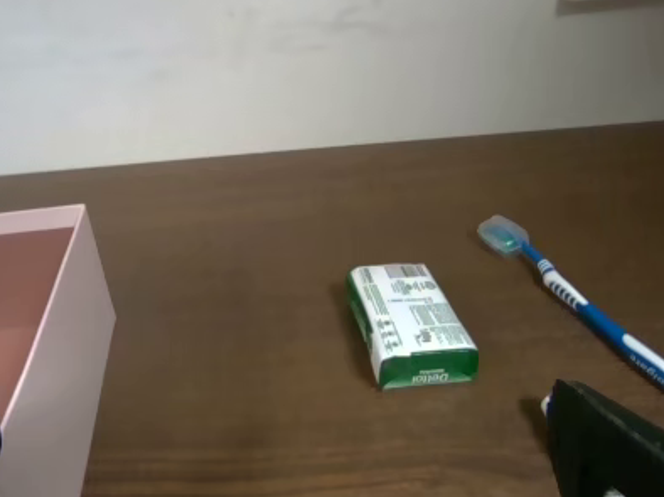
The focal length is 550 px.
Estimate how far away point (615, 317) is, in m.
0.35
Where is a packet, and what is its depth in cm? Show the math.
Location: (410, 324)
Edges: (365, 340), (453, 310)
Size in pixels = sqrt((453 - 365)**2 + (340 - 310)**2) = 93 px
Actual size ~ 5.7 cm
Distance = focal length * actual size / size in pixels = 550 * 5.7 / 93 = 33.7 cm
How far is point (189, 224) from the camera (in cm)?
50.0
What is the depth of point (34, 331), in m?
0.38
